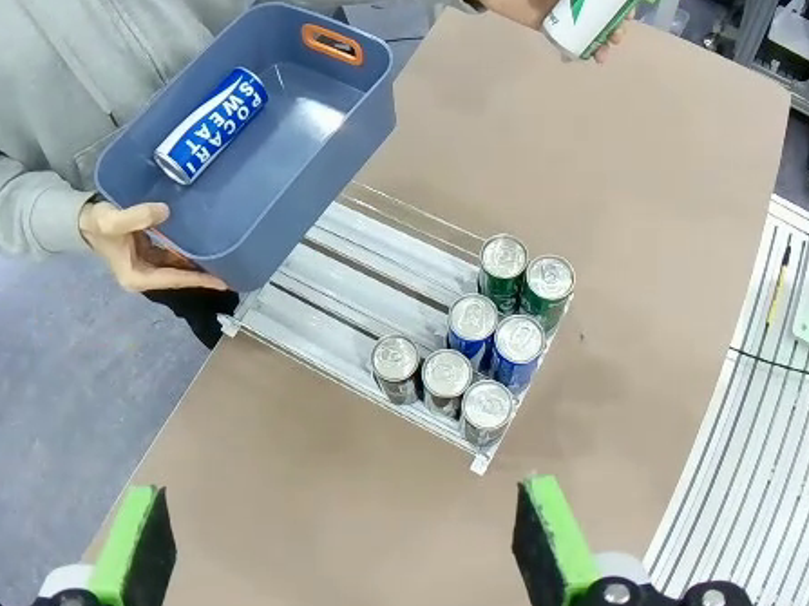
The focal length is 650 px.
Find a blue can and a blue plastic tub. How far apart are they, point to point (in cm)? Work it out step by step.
Blue can: at (239, 96), depth: about 65.6 cm
Blue plastic tub: at (312, 51), depth: about 68.5 cm
Gap across the image: about 9.5 cm
Depth gap = 68.5 - 65.6 = 2.9 cm
Straight-line distance = sqrt(gap across the image^2 + depth gap^2) = sqrt(9.5^2 + 2.9^2) = 9.9 cm
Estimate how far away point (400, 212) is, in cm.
87.5
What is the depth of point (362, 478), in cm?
74.5
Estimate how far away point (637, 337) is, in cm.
76.1
